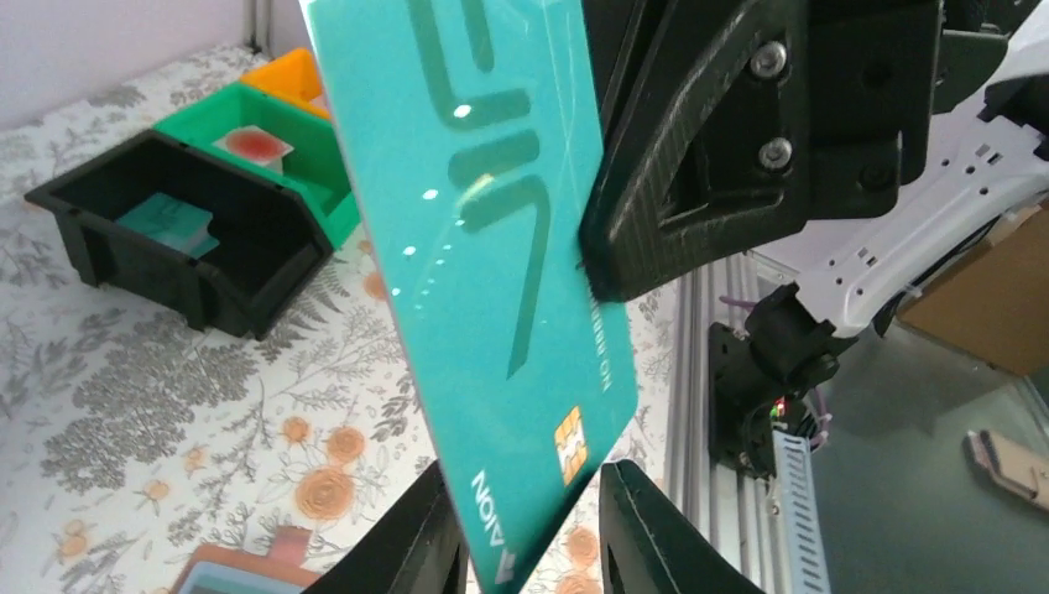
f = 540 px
Query: To put the teal credit card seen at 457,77 where the black bin seen at 230,290 is, should it go right or left in the photo?
Result: Left
Query: In this photo, which way must the black bin seen at 230,290 travel vertically to reach the teal credit card: up or down?
Result: Up
Query: is a 20 cm opening between the fingers too small for the black bin seen at 230,290?
Result: No
Query: Relative to the black bin seen at 230,290, is the teal credit card farther from or closer to the camera?
Result: Closer
